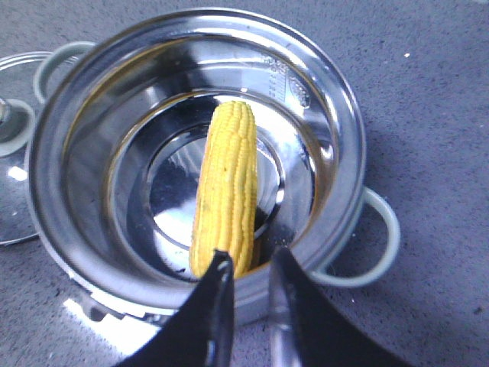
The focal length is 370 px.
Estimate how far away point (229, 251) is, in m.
0.255
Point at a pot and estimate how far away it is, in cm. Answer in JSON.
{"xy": [340, 108], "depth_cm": 26.6}
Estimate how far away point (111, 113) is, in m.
0.318
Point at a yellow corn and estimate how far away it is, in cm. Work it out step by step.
Position in the image: (225, 184)
Edge pixels: (197, 187), (257, 191)
Size in the image = √((257 − 197)² + (191 − 187)²) = 60 px
True size ≈ 4.6 cm
Depth = focal length × true size / size in the image = 370 × 4.6 / 60 = 28.4 cm
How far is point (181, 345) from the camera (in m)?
0.067
